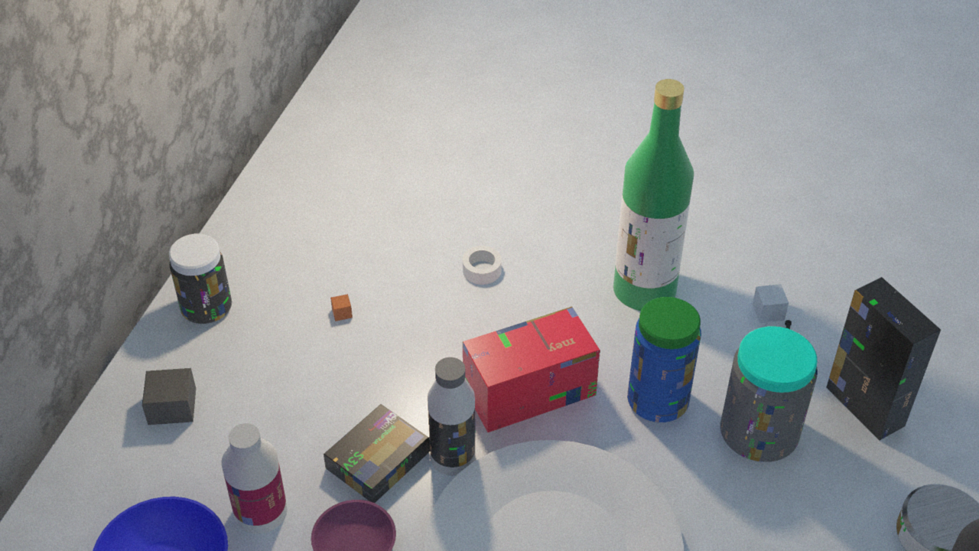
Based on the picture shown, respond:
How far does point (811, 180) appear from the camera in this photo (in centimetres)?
170.8

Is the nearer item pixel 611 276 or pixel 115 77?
pixel 115 77

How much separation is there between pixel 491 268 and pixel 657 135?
0.289 m

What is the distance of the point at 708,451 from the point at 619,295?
0.236 m

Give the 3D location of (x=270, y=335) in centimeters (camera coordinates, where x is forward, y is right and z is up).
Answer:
(152.1, -25.4, -7.0)

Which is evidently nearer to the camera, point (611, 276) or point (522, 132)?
point (611, 276)

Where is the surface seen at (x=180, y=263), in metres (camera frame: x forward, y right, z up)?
(1.466, -0.345, 0.013)

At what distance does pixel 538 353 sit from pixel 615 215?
1.070 feet

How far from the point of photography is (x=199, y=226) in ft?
5.551

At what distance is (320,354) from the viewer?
4.924 feet

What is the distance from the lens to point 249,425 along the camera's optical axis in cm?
127.0

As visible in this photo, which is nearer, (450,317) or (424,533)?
(424,533)

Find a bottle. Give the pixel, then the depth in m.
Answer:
(655, 206), 1.427 m

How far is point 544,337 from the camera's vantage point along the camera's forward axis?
141.5cm

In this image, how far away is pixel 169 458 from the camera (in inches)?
55.12

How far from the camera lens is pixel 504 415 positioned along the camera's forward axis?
4.635 feet

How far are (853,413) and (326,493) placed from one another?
578mm

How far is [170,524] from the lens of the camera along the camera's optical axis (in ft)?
4.353

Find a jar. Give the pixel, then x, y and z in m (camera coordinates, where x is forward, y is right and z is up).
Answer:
(664, 359), at (1.351, 0.180, -0.086)
